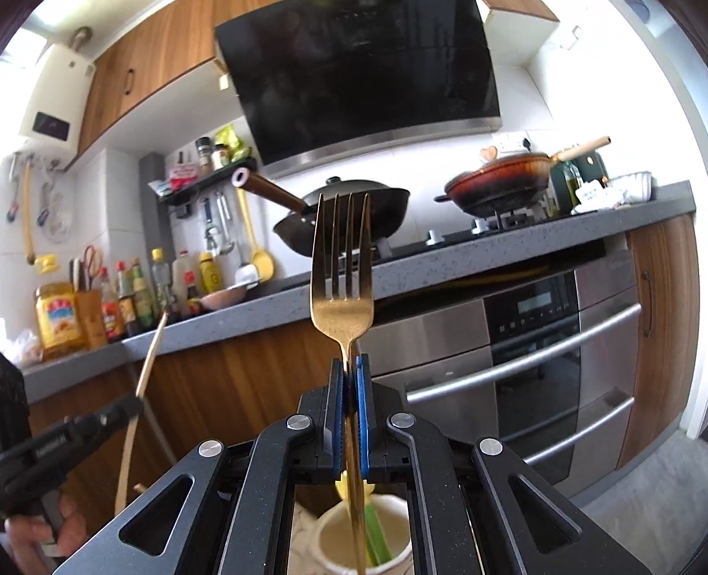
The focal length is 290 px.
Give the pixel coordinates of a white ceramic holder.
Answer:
[347, 554]

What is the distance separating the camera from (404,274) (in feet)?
1.228

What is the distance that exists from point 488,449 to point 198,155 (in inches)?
49.81

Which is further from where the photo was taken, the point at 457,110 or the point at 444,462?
the point at 457,110

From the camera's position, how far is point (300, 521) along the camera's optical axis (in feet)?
0.503

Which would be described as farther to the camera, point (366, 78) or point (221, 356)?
point (366, 78)

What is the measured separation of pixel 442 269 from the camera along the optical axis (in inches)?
14.57

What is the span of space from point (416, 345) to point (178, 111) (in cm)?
106.5

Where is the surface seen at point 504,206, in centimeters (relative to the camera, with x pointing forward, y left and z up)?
(61.1, -36.7, 20.1)

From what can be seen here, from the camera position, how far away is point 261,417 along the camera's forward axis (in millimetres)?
432

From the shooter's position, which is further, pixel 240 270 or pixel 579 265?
pixel 240 270

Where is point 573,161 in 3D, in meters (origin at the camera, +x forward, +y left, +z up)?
(0.671, -0.728, 0.424)

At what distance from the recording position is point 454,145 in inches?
36.06

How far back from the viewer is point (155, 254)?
2.451 ft

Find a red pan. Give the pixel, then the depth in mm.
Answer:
(499, 180), 567 mm

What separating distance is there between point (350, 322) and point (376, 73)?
36.98 inches

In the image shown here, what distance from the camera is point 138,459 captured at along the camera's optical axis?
14.34 inches

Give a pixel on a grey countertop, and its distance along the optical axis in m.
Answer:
(443, 272), 0.370 m

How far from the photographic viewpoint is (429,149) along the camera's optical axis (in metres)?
0.925

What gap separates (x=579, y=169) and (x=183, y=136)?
4.842 ft
